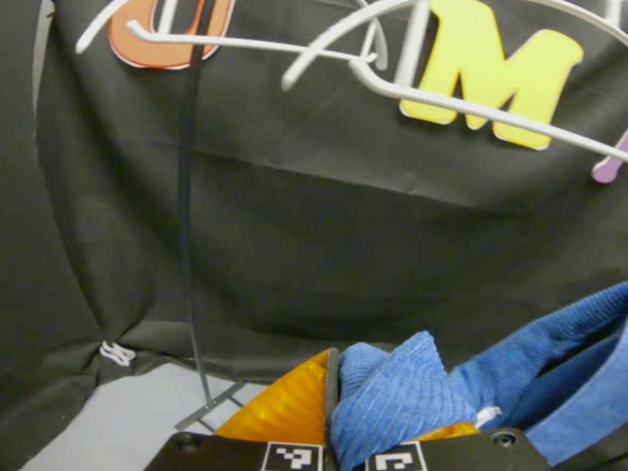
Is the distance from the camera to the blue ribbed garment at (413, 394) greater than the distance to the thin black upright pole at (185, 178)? No.
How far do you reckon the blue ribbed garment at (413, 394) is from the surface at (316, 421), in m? Approx. 0.031 m.
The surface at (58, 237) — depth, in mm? Approx. 664 mm.
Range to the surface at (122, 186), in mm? Approx. 665 mm.
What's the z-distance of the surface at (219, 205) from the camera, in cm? Approx. 65.3 cm.
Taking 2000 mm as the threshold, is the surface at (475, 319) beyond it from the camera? No.
